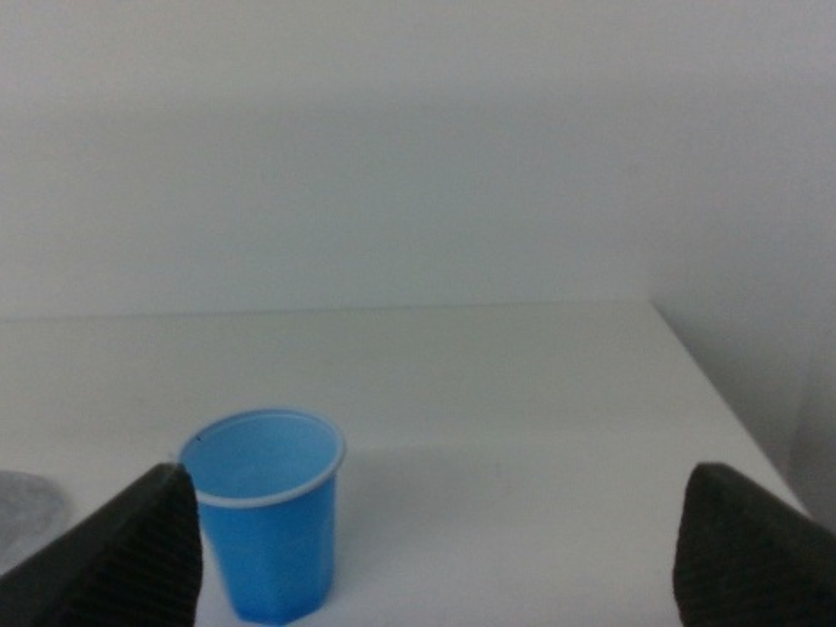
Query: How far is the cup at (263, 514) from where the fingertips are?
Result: roughly 204mm
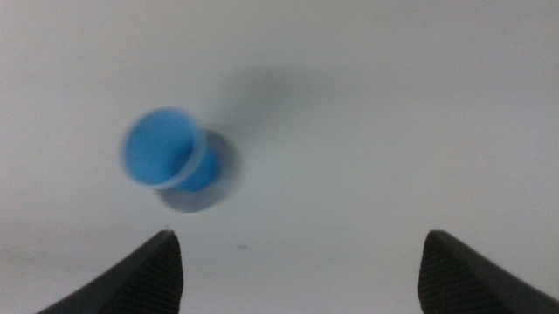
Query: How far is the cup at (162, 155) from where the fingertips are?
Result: roughly 273mm
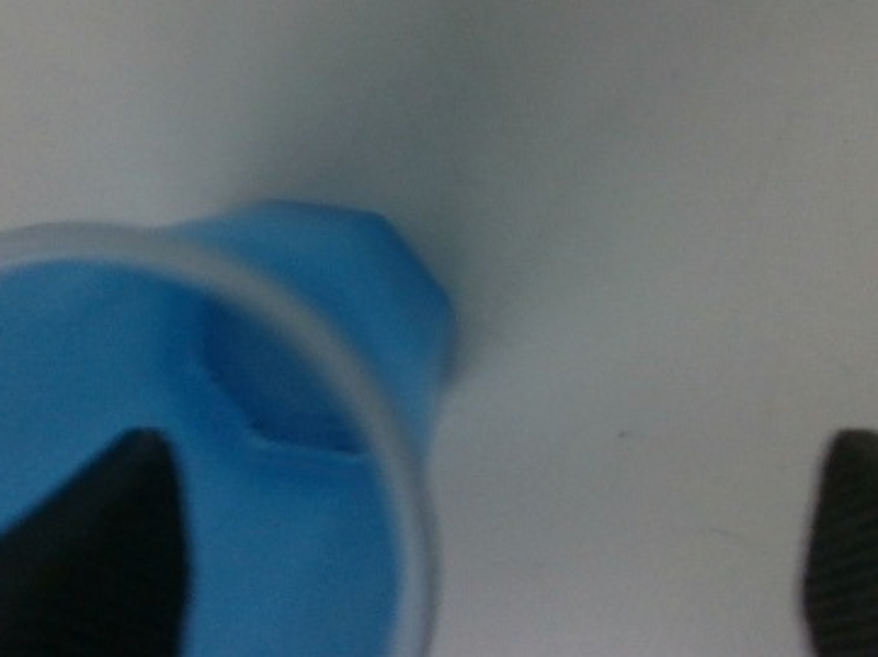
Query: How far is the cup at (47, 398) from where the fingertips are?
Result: roughly 73mm
